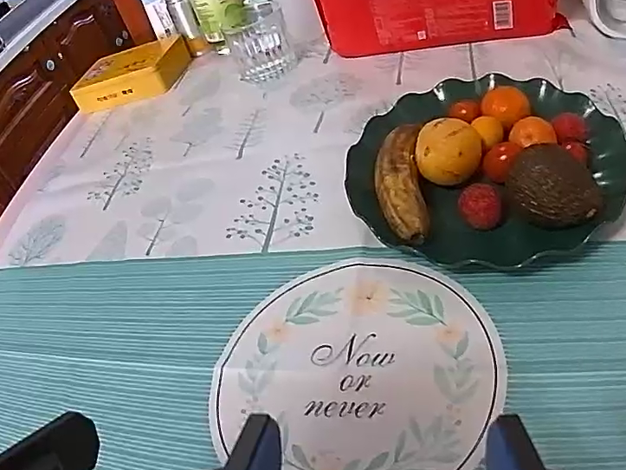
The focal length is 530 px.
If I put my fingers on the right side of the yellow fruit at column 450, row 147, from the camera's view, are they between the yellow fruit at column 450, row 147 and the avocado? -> Yes
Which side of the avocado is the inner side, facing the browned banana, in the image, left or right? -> Left
